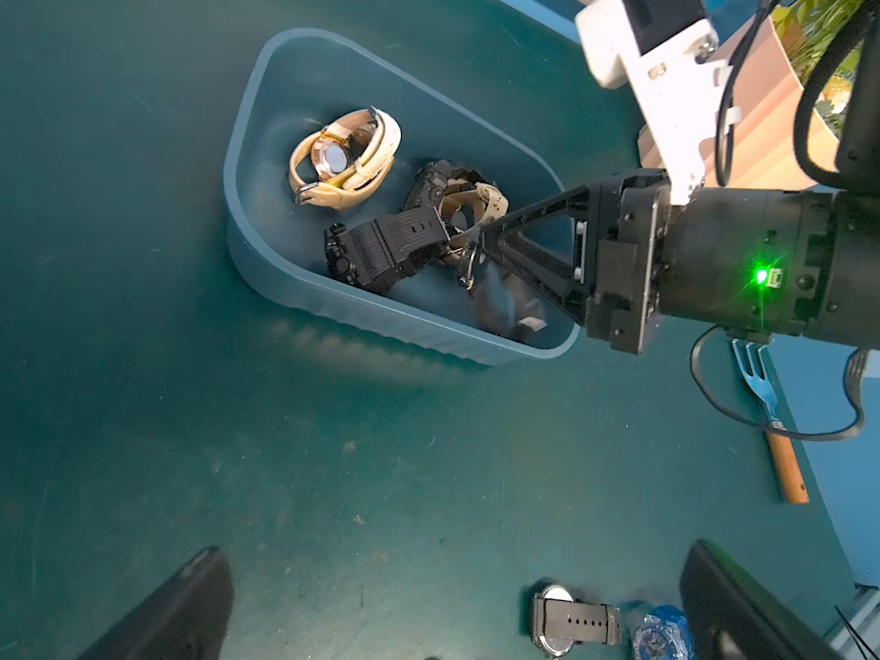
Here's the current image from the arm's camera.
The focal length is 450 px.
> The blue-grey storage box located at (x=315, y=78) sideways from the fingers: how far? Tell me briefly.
Estimate: 94 mm left.
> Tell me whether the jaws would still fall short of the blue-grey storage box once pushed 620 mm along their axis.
No
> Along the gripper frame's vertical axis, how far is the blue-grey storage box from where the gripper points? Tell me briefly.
68 mm up in the wrist view.
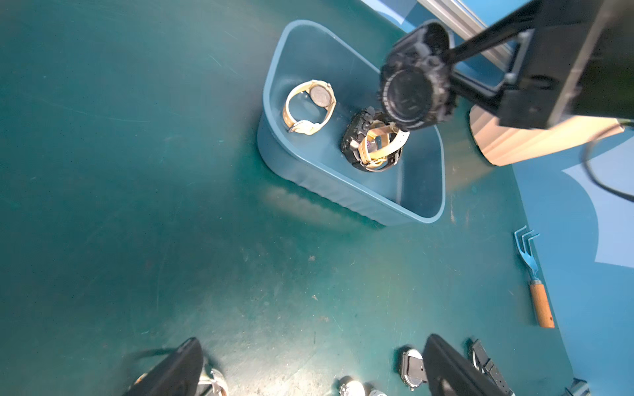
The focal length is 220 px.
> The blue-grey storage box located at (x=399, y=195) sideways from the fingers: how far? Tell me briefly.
Estimate: 128 mm right.
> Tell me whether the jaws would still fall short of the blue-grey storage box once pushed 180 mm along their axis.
Yes
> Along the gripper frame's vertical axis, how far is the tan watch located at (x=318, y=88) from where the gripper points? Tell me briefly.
90 mm up in the wrist view.
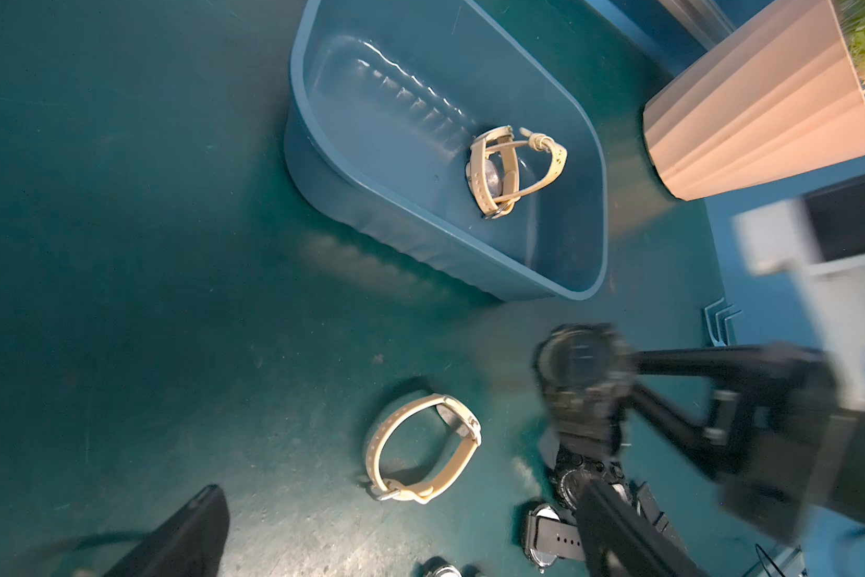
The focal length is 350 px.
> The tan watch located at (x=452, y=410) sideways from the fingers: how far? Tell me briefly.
Estimate: 30 mm right.
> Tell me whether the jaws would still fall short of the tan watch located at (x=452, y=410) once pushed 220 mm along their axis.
No
